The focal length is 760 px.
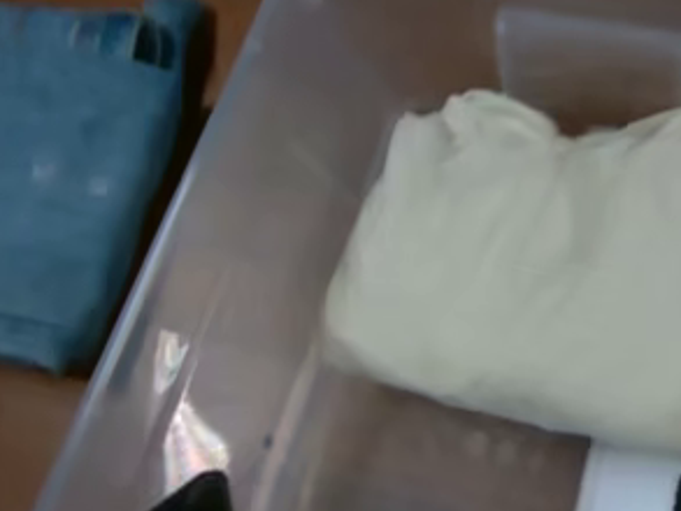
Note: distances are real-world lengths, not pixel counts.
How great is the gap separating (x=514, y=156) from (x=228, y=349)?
16.0 cm

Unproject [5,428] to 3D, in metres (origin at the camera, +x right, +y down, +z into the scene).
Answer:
(-0.190, 0.100, 0.478)

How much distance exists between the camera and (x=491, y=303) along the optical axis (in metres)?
0.33

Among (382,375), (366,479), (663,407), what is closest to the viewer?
(663,407)

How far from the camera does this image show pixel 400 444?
15.37 inches

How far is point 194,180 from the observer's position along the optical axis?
324 mm

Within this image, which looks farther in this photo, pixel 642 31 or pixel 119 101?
pixel 119 101

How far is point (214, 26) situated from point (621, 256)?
0.35 meters

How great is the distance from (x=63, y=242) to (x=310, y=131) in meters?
0.17

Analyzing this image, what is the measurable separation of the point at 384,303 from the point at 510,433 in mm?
96

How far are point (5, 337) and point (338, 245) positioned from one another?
0.608 ft

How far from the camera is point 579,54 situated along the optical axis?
1.084ft

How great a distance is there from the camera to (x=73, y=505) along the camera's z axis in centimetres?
30.3

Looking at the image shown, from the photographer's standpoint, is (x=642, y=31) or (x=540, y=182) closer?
(x=642, y=31)

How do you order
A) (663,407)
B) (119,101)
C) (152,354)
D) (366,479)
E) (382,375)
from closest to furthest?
(663,407) < (152,354) < (382,375) < (366,479) < (119,101)

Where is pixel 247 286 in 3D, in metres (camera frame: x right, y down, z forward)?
(-0.041, 0.014, 0.362)

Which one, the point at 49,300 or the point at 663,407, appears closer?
the point at 663,407

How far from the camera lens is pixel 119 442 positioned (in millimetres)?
314

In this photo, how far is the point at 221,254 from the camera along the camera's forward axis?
343mm

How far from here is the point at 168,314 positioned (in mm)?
322

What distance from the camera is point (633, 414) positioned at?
0.962 feet

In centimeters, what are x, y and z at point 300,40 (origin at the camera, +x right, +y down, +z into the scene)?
(-1.7, -10.0, 35.6)

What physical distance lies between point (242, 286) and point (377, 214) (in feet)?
0.23
